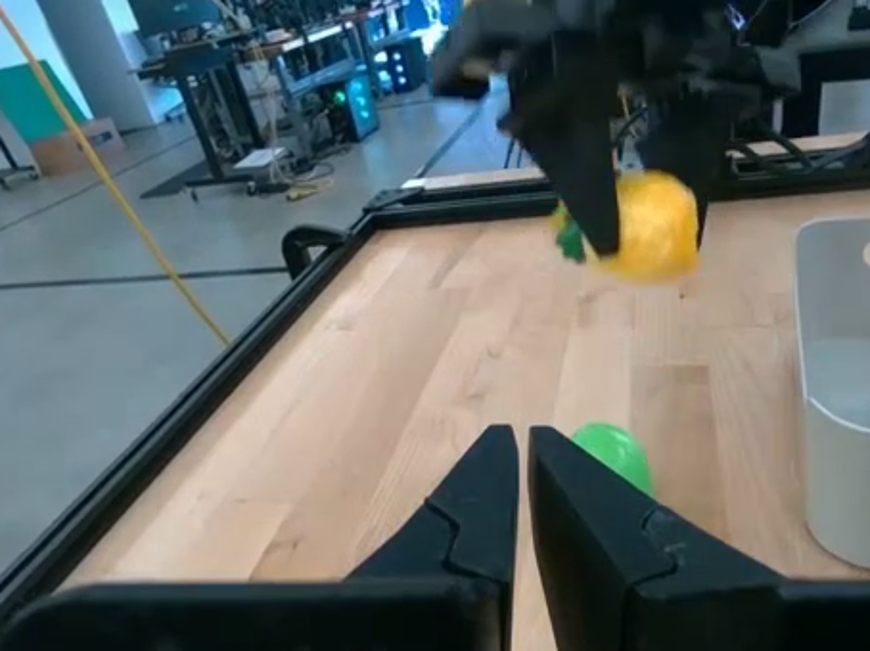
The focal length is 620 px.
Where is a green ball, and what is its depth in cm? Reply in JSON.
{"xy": [602, 439], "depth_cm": 29.0}
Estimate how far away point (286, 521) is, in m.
0.35
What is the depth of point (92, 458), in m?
1.96
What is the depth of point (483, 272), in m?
0.57
